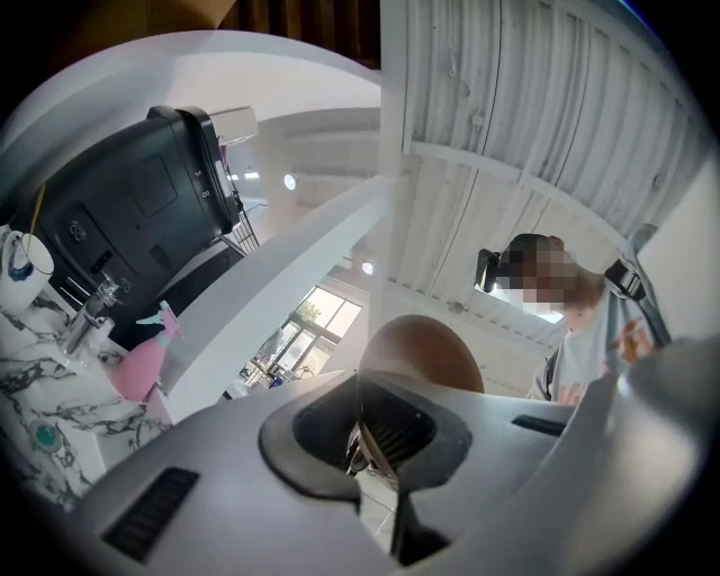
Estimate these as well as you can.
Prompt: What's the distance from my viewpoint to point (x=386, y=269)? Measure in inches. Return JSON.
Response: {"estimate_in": 88}

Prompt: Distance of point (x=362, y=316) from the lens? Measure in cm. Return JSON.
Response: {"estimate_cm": 567}

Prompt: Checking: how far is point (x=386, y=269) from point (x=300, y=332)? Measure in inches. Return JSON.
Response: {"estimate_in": 177}

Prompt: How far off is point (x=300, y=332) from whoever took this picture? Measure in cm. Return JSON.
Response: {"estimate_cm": 563}

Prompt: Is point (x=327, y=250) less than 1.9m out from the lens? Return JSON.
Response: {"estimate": true}

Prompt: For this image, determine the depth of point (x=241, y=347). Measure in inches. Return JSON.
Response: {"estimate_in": 20}

